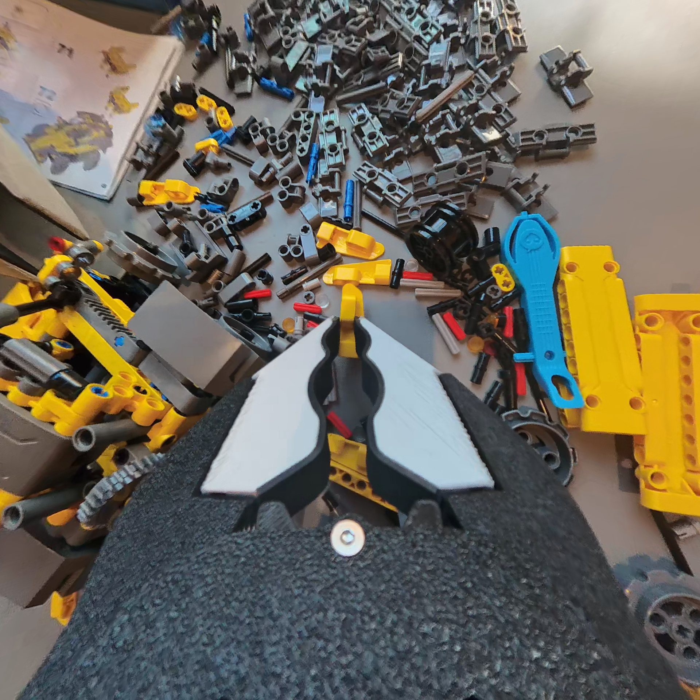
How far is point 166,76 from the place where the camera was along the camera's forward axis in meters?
0.210

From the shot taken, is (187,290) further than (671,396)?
Yes

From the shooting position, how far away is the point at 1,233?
0.214 m

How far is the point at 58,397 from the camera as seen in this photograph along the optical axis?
3.64 inches

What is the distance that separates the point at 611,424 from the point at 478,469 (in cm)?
9.2

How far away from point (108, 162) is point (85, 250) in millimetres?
127

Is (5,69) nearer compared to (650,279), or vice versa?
(650,279)

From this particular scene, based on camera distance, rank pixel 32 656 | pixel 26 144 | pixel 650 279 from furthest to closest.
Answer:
pixel 26 144, pixel 32 656, pixel 650 279

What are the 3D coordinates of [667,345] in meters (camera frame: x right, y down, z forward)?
(0.133, -0.002, 0.124)

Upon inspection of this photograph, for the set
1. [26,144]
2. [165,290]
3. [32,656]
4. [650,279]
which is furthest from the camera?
[26,144]

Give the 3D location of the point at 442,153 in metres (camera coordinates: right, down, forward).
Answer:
(0.051, -0.108, 0.161)

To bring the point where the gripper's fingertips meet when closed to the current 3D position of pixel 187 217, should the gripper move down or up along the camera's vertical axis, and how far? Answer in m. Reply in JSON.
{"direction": "up", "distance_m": 0.070}

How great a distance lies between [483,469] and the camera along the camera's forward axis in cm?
6.8

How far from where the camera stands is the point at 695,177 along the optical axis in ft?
0.482

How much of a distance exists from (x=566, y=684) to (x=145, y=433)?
0.423ft

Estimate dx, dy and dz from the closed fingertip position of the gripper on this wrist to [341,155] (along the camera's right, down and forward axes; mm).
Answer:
(-4, -99, 18)

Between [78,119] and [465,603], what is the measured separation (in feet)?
1.134

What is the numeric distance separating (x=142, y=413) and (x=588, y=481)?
0.628 ft

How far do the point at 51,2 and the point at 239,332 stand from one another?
30.7 centimetres

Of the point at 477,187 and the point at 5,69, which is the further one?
the point at 5,69

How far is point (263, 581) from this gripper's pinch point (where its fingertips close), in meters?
0.119

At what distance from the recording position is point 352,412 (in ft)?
0.516

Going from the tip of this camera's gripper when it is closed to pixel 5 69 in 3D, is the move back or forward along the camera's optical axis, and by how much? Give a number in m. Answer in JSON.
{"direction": "forward", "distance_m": 0.066}

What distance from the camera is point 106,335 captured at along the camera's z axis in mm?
124

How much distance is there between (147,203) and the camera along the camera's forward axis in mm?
195

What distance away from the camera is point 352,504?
15.0 centimetres

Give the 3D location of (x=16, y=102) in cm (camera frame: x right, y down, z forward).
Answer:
(-24.8, -18.4, 21.9)
